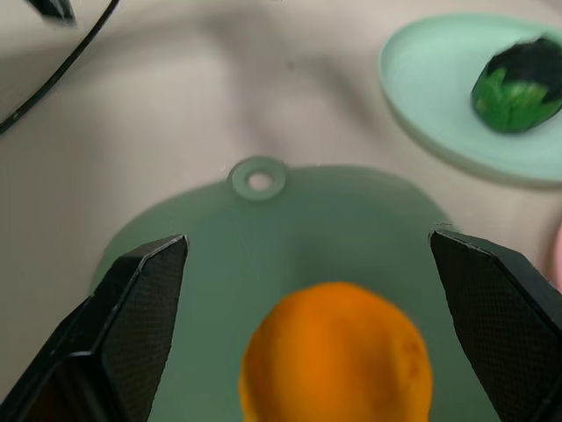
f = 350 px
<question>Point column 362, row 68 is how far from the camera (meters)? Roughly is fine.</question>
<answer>0.27 m</answer>
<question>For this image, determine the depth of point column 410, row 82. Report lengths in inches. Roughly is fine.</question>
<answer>10 in</answer>
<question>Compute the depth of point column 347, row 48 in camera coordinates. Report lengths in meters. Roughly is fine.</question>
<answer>0.29 m</answer>
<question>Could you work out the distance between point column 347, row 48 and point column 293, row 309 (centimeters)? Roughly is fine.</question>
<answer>25 cm</answer>
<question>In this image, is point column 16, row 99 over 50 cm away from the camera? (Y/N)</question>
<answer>N</answer>
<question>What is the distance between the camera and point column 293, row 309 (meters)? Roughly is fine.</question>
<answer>0.11 m</answer>
